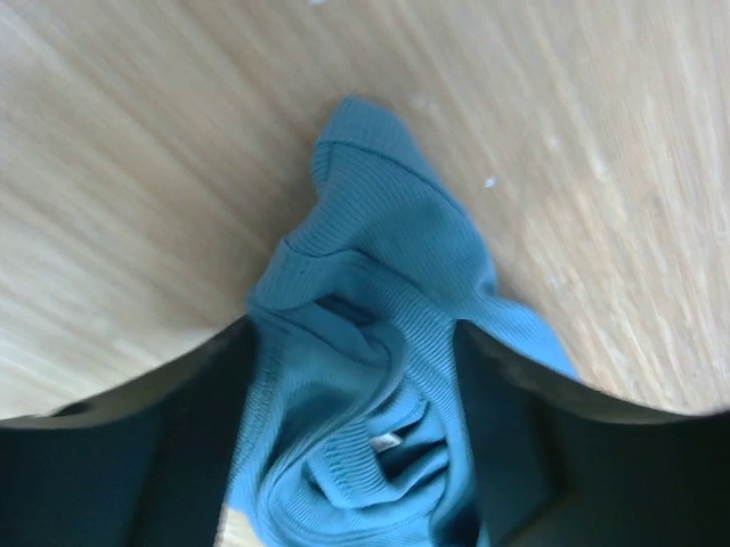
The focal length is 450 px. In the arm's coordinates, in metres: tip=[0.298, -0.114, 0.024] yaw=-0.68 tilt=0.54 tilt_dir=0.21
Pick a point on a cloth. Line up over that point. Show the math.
Cloth: at (358, 301)
Spot straight below the gripper: (356, 330)
Gap right in the picture ≈ 0.002 m
Gap up in the picture ≈ 0.010 m
Picture right, in the arm's axes = (cos(yaw), sin(yaw)) = (cos(-0.68), sin(-0.68)) = (0.778, -0.629)
Picture up, in the arm's axes = (-sin(yaw), cos(yaw)) = (0.629, 0.778)
Move = gap right × picture right + gap up × picture up = 0.002 × (0.778, -0.629) + 0.010 × (0.629, 0.778) = (0.008, 0.007) m
New position = tip + move = (0.298, -0.114) + (0.008, 0.007) = (0.306, -0.107) m
Length of the move = √(0.008² + 0.007²) = 0.011 m
Lined up before the move (within 0.02 m)? 0.011 < 0.02, so yes
